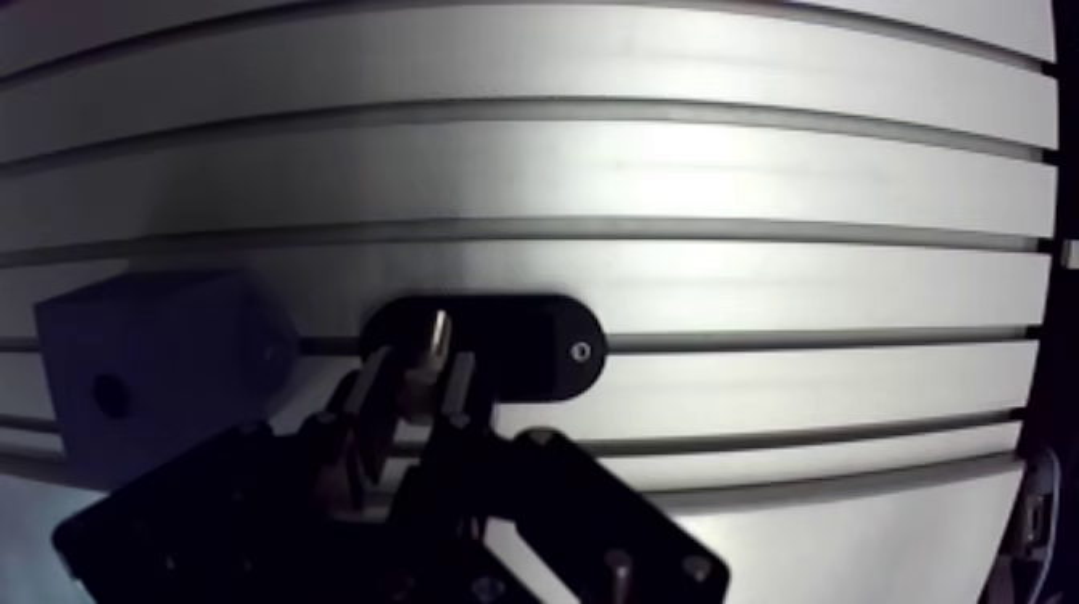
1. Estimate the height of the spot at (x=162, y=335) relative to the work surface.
69 millimeters.
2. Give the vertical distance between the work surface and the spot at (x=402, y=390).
92 millimeters.
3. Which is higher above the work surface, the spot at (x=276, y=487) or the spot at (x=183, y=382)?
The spot at (x=276, y=487).
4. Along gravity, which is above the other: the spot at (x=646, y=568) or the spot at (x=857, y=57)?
The spot at (x=646, y=568).
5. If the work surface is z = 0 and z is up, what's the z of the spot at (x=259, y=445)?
139 millimeters.
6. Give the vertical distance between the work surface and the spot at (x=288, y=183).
0 millimeters.
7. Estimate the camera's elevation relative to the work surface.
254 millimeters.
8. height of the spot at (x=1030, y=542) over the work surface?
21 millimeters.
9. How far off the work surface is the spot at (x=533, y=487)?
142 millimeters.
